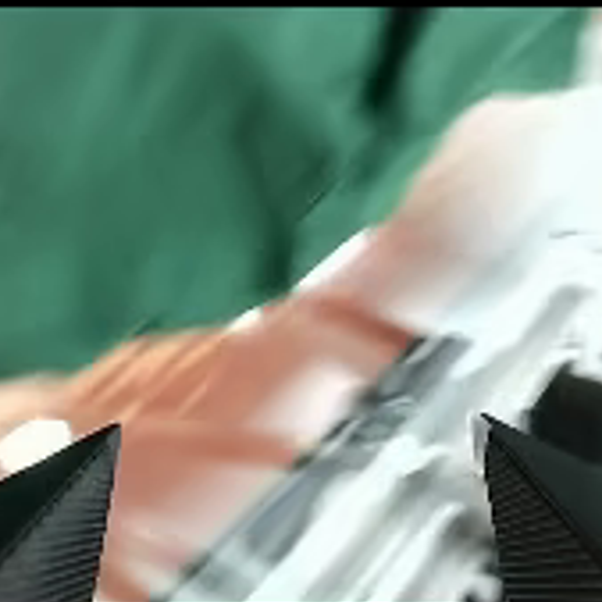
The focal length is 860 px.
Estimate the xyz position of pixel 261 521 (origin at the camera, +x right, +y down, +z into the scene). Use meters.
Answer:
(-0.022, 0.123, 0.472)

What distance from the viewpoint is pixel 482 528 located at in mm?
782

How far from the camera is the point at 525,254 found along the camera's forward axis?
754 millimetres

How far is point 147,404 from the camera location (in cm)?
36.6

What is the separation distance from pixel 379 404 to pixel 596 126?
0.437 m

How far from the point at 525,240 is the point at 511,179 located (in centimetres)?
8.2

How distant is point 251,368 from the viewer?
1.405 feet

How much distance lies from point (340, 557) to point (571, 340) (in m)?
0.403

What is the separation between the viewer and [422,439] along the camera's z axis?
603 mm

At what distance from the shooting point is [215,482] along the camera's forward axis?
1.408 feet

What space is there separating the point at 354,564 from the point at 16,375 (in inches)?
13.94

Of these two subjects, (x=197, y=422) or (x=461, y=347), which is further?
(x=461, y=347)

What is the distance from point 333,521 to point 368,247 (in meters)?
0.166

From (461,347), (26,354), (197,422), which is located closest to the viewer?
(26,354)

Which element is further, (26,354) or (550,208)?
(550,208)

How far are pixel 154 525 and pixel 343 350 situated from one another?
16.6cm

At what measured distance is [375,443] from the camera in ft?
1.828

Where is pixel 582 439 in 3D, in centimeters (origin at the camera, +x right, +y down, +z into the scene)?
(24.5, 12.1, 74.4)

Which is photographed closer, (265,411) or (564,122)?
(265,411)

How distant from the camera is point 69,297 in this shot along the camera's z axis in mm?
281

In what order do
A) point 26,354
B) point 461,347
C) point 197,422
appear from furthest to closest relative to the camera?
point 461,347 > point 197,422 > point 26,354

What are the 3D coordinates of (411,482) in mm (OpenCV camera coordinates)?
(81, 133, 624)

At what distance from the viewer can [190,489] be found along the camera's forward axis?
16.22 inches
